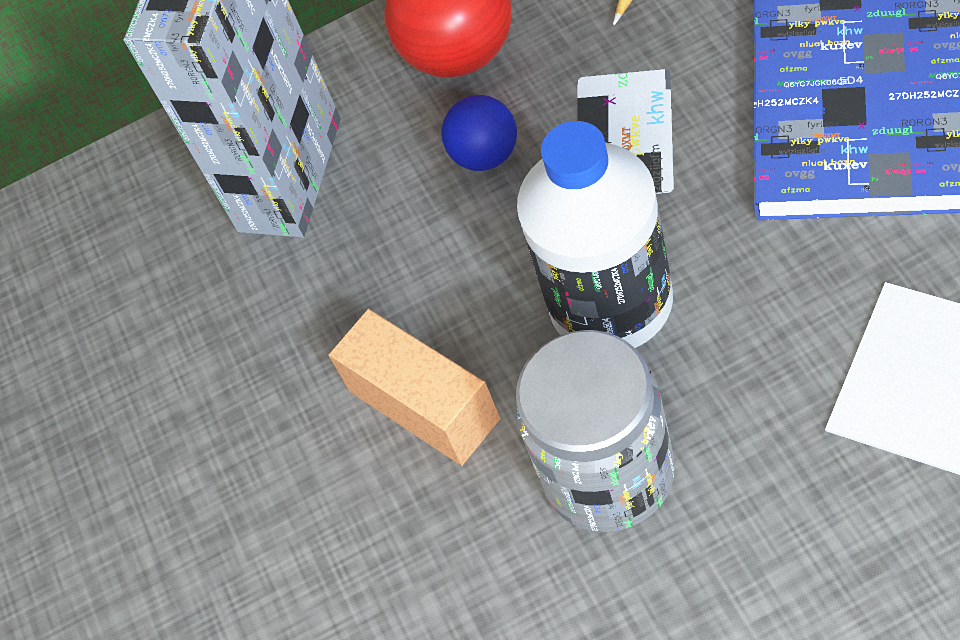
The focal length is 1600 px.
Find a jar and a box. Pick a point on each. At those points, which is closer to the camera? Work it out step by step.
Jar: pixel (595, 430), depth ≈ 71.5 cm
Box: pixel (415, 386), depth ≈ 80.4 cm
Comparison: 71.5 < 80.4
Closer: jar
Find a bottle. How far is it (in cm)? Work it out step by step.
Position in the image: (596, 236)
Edges: (528, 248), (660, 223)
Size in the image = √((660 − 528)² + (248 − 223)²) = 134 px
Actual size ≈ 6.5 cm
Distance from the camera = focal length × actual size ÷ size in the image = 1600 × 6.5 ÷ 134 = 77.6 cm
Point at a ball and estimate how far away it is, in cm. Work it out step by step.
Position in the image: (479, 133)
Edges: (479, 95), (479, 170)
Size in the image = 170 − 95 = 75 px
Actual size ≈ 4.2 cm
Distance from the camera = focal length × actual size ÷ size in the image = 1600 × 4.2 ÷ 75 = 89.6 cm
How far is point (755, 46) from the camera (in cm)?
90.2
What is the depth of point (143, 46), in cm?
78.2
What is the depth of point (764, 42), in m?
0.901
